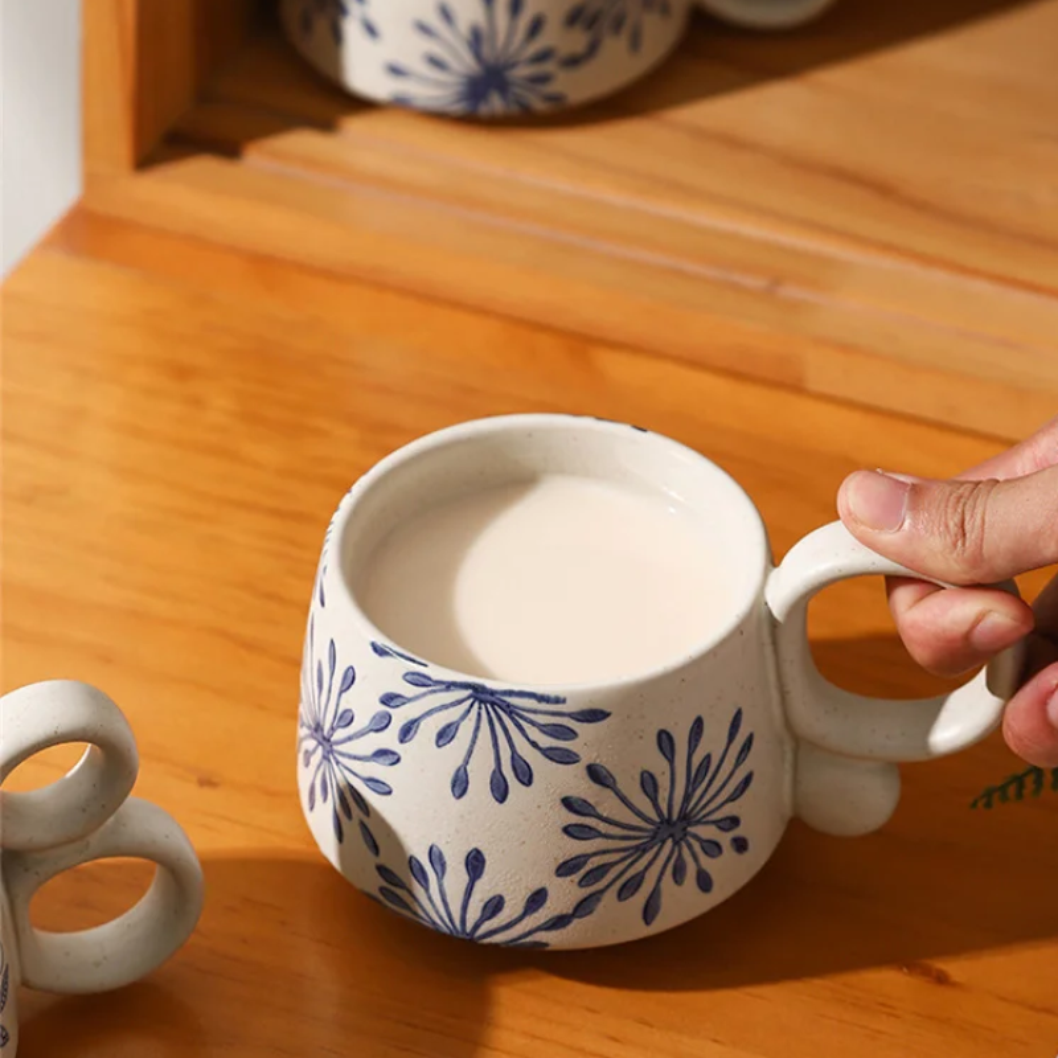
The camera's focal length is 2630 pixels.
Tell me the distance from the camera to the ceramic mug at (620, 743). A rough figure will do. Answer in a sentence. Answer: Looking through the camera, the ceramic mug at (620, 743) is about 47 cm away.
How far does the mug rim lie from the point of view of this shot? A rough figure will do. Answer in a sentence. Answer: The camera sees the mug rim at a depth of 52 cm.
Point (249, 599) nearer to the lens than point (762, 599)? (Y/N) Answer: N.
the depth at the warm milk? A rough figure will do. Answer in a sentence. Answer: The estimated depth of the warm milk from the camera is 51 cm.
Q: distance between the warm milk at (548, 581) and the mug rim at (586, 425)? A rough figure will do. Answer in a sentence. Answer: Measured in 3D, the distance from the warm milk at (548, 581) to the mug rim at (586, 425) is 3 cm.
So how far away from us is point (200, 265) in this picture? A rough figure will do. Tell me briefly. Answer: Point (200, 265) lies at roughly 68 cm from the camera.
please estimate depth for point (131, 599)
A rough figure will do. Answer in a sentence. Answer: Relative to the camera, point (131, 599) sits at a depth of 58 cm.
